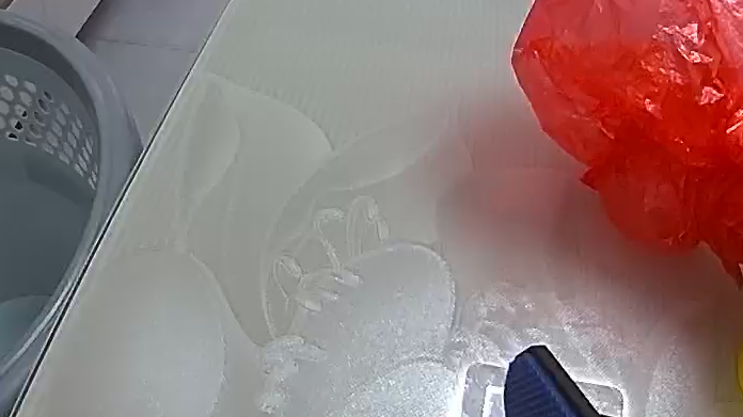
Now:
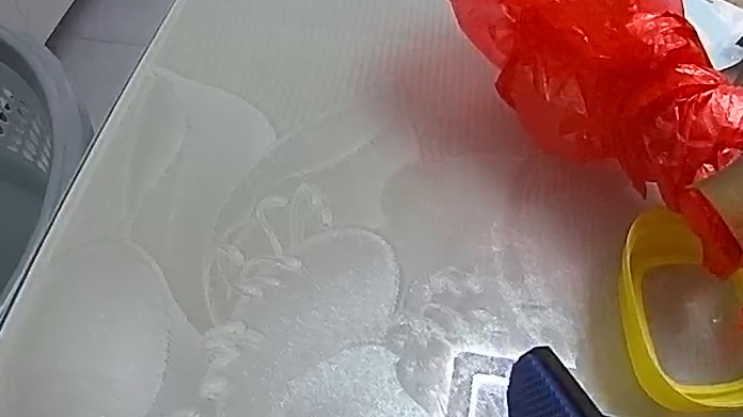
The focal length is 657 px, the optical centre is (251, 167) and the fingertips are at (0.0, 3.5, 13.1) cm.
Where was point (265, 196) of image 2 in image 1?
[321, 208]
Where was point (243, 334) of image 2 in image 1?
[302, 348]
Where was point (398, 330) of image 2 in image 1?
[455, 346]
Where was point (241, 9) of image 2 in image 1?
[291, 18]
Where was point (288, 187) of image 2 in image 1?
[344, 199]
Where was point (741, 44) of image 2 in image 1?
out of view
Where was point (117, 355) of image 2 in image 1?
[172, 365]
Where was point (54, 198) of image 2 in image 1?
[107, 204]
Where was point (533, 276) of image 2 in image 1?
[583, 294]
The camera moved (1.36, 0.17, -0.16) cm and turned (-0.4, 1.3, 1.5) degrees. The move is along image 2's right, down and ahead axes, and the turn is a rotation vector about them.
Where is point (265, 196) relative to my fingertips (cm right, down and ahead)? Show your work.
Match in image 1: (321, 208)
Lens distortion: small
With the camera's turn undone = (321, 208) rotated by (0.4, -1.3, -1.5) degrees = (307, 202)
Shift in x = 307 − 265 = 42 px
Pixels from centre = 307 − 251 = 56 px
Depth = (focal length × move right − pixels from centre × move ahead) ÷ shift = (657 × 1.36 − 56 × (-0.16)) ÷ 42 = (893.52 − (-8.96)) ÷ 42 = 902.48 ÷ 42 = 21.5 cm
Right of the camera = (x − centre x) × depth ÷ focal length = (265 − 251) × 21.5 ÷ 657 = 0.5 cm
Down from the camera = (y − centre y) × depth ÷ focal length = (196 − 167) × 21.5 ÷ 657 = 0.9 cm
Offset = (right, down, depth) − fingertips = (0.5, 0.9, 21.5) − (0.0, 3.5, 13.1) = (0.5, -2.6, 8.4) cm
Between the fingers? no
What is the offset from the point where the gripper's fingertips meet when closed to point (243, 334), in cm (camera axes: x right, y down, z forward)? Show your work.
Match in image 1: (302, 348)
Lens distortion: small
With the camera's turn undone = (302, 348) rotated by (0.4, -1.3, -1.5) degrees = (292, 342)
Shift in x = 292 − 243 = 49 px
Pixels from centre = 292 − 251 = 41 px
Depth = (focal length × move right − pixels from centre × move ahead) ÷ shift = (657 × 1.36 − 41 × (-0.16)) ÷ 49 = (893.52 − (-6.56)) ÷ 49 = 900.08 ÷ 49 = 18.4 cm
Right of the camera = (x − centre x) × depth ÷ focal length = (243 − 251) × 18.4 ÷ 657 = -0.2 cm
Down from the camera = (y − centre y) × depth ÷ focal length = (334 − 167) × 18.4 ÷ 657 = 4.7 cm
Offset = (right, down, depth) − fingertips = (-0.2, 4.7, 18.4) − (0.0, 3.5, 13.1) = (-0.2, 1.2, 5.3) cm
Between the fingers? no
